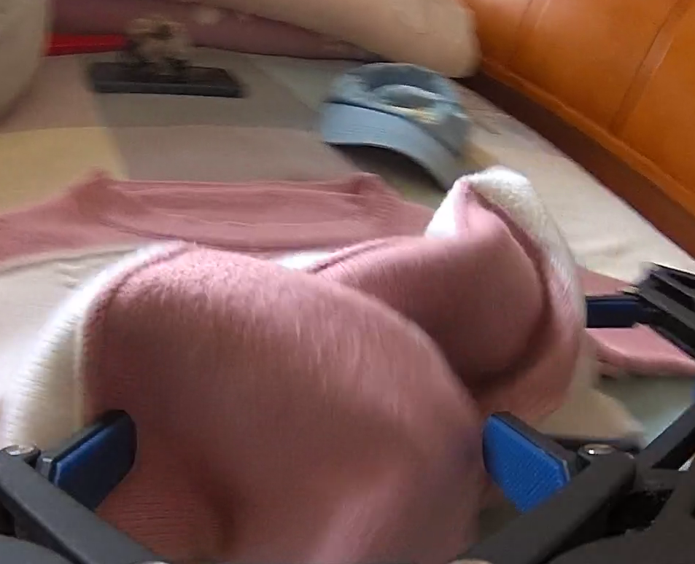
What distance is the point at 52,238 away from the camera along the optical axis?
266 millimetres

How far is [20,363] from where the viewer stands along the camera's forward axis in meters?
0.196

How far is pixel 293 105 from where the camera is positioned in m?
0.569

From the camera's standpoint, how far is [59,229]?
0.273 m

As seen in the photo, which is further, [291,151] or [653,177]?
[653,177]

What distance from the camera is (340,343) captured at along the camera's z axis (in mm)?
136

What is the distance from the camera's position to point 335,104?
56.2cm

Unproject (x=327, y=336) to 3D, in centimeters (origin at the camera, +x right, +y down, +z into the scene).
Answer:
(-0.5, 1.4, 13.5)

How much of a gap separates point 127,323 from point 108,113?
1.206 ft

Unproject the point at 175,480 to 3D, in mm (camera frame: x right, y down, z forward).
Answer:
(-46, 54, 136)

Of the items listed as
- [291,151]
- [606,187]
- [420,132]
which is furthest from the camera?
[606,187]

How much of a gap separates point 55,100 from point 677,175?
32.21 inches

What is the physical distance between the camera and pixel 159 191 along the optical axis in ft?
1.088

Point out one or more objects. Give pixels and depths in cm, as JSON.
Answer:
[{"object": "sweater", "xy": [288, 380], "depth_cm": 13.2}, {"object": "bed", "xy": [186, 147], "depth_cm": 41.2}, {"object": "blue cap", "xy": [397, 118], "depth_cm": 52.6}]

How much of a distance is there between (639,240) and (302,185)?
463mm

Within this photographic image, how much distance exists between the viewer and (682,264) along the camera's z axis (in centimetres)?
62.5

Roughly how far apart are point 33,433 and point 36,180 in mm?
257

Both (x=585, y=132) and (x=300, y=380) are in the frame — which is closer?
(x=300, y=380)
